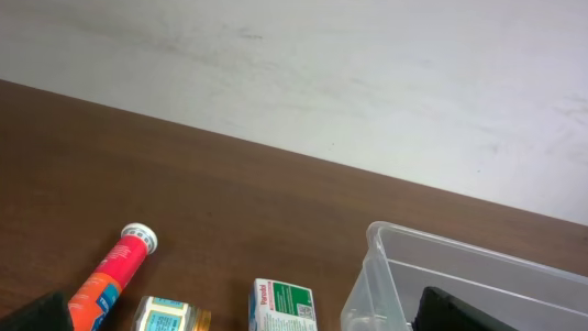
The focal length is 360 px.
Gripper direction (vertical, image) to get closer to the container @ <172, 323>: down.
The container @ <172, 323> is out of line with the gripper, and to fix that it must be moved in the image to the right.
